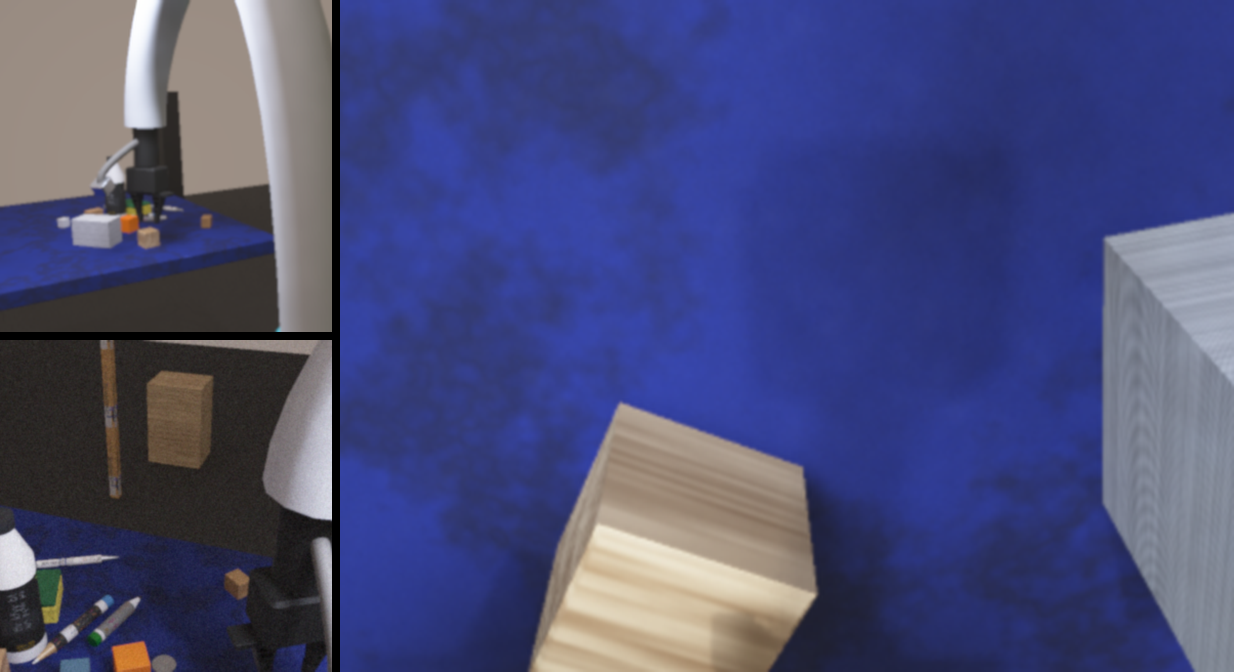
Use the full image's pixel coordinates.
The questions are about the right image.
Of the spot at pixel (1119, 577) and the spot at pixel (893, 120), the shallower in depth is the spot at pixel (893, 120).
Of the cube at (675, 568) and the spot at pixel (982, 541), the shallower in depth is the cube at (675, 568).
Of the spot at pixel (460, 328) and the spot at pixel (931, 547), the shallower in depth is the spot at pixel (460, 328).
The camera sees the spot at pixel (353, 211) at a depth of 13.2 centimeters.
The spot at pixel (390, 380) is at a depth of 14.4 centimeters.
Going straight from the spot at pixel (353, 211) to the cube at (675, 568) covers 6.7 centimeters.
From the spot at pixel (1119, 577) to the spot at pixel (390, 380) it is 12.9 centimeters.
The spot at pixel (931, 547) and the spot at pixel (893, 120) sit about 7.5 centimeters from each other.
